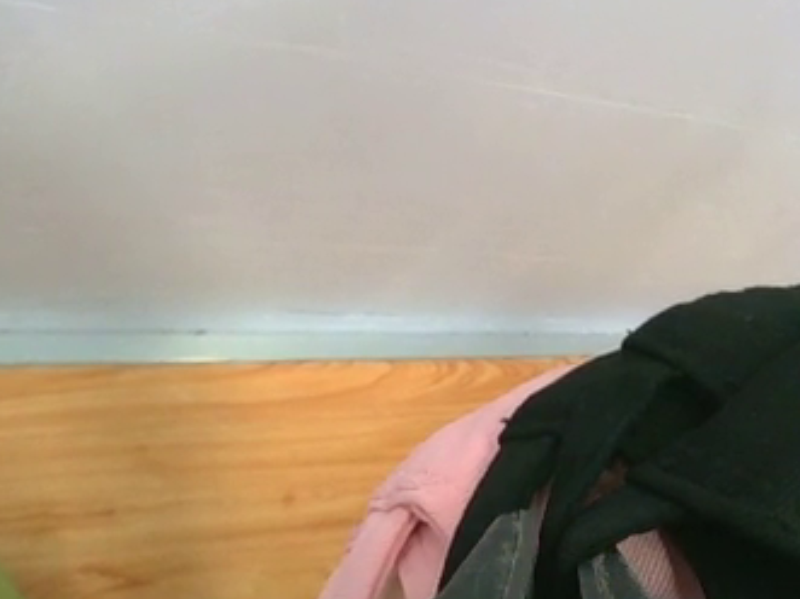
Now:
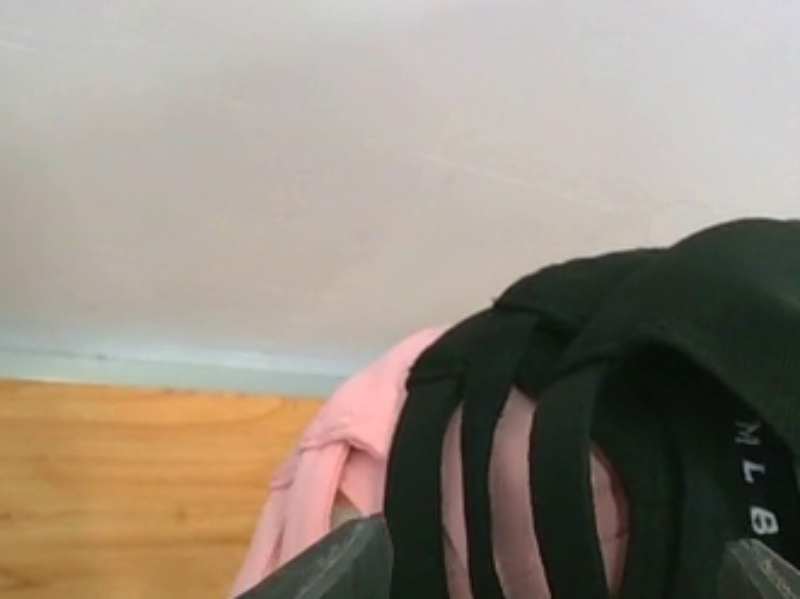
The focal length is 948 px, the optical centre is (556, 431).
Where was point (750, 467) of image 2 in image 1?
moved
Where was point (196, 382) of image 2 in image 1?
[300, 352]
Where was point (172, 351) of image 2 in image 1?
[273, 321]
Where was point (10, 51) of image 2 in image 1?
[42, 14]
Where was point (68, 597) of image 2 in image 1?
[176, 595]
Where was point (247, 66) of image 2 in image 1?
[307, 2]
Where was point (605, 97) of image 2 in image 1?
out of view
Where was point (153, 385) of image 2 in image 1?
[255, 359]
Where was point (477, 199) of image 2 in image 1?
[588, 130]
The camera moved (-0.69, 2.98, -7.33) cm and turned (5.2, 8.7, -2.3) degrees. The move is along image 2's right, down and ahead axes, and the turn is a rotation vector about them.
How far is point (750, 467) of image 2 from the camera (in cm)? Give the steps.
Same point in image 1: it moved, so can't triangulate
Depth by eye: about 20.1 cm
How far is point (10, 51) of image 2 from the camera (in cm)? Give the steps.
Same point in image 1: (42, 14)
Lens distortion: too large to triangulate
Depth by eye: about 43.4 cm
